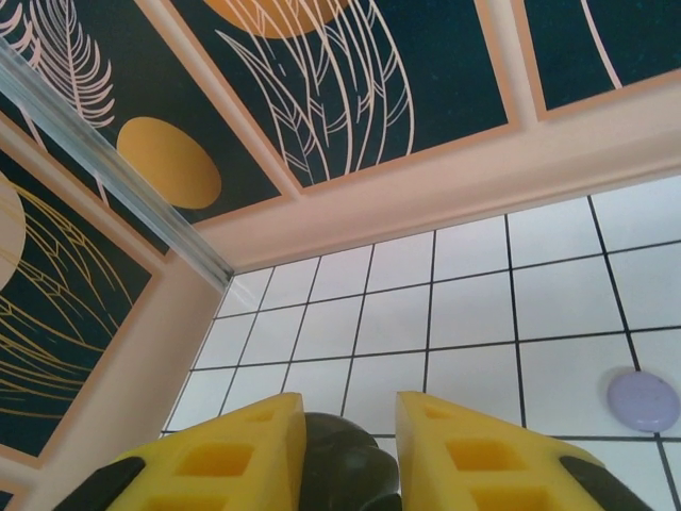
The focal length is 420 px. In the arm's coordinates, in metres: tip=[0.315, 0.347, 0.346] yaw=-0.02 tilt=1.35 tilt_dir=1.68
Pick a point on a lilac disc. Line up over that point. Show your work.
Lilac disc: pixel (642, 399)
Where the gripper would land: (366, 430)
Offset right in the image ≈ 0.100 m
Offset up in the image ≈ 0.133 m
Image right, in the arm's axes = (cos(yaw), sin(yaw)) = (cos(-0.02), sin(-0.02)) = (1.000, -0.020)
Image up, in the arm's axes = (-sin(yaw), cos(yaw)) = (0.020, 1.000)
Move = offset right · image right + offset up · image up = 0.100 · (1.000, -0.020) + 0.133 · (0.020, 1.000) = (0.103, 0.131) m
Target = tip + move = (0.315, 0.347) + (0.103, 0.131) = (0.418, 0.478) m
Length of the move = √(0.103² + 0.131²) = 0.167 m
Lined up before moving (within 0.02 m)? 0.167 ≥ 0.02, so no
